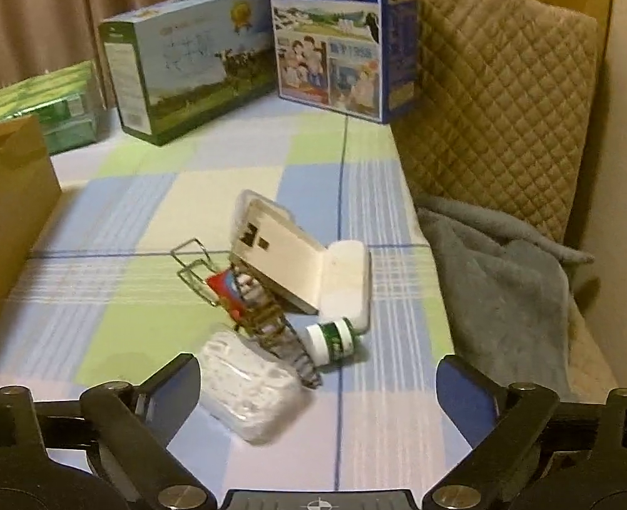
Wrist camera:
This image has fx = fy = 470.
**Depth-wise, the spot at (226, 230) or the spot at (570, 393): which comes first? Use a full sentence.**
Comparing how far the spot at (226, 230) and the spot at (570, 393) are from the camera, the nearer is the spot at (226, 230).

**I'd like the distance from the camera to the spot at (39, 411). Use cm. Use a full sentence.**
The spot at (39, 411) lies at roughly 7.6 cm from the camera.

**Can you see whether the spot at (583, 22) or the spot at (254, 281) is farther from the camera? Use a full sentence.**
Depth comparison of the spot at (583, 22) and the spot at (254, 281): the farther is the spot at (583, 22).

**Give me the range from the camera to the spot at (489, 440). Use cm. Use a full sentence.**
The distance from the camera to the spot at (489, 440) is 7.1 cm.

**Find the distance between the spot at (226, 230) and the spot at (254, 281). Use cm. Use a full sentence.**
Taking depth into account, the spot at (226, 230) and the spot at (254, 281) are 14.6 cm apart.

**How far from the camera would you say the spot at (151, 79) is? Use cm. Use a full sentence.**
Relative to the camera, the spot at (151, 79) sits at a depth of 62.8 cm.

